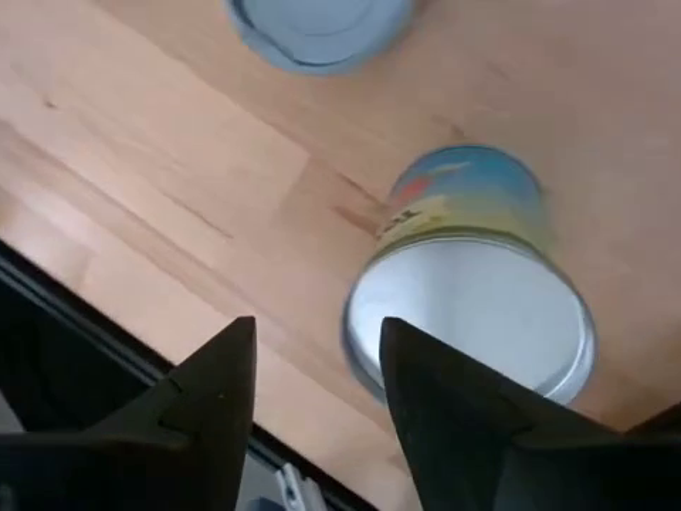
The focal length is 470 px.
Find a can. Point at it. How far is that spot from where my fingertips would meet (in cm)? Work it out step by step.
Where the fingertips would meet: pixel (325, 335), depth ≈ 10.9 cm
Can: pixel (460, 276), depth ≈ 11.9 cm
Forward = object depth − fingertip depth = 11.9 − 10.9 = 1.0 cm
Right of the fingertips ≈ 3.6 cm
Down from the fingertips ≈ -1.3 cm
Distance = √(forward² + right² + down²) = √(1.0² + 3.6² + (-1.3)²) = 4.0 cm
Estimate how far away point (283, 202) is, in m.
0.239
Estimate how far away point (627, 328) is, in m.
0.206
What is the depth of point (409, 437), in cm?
8.8
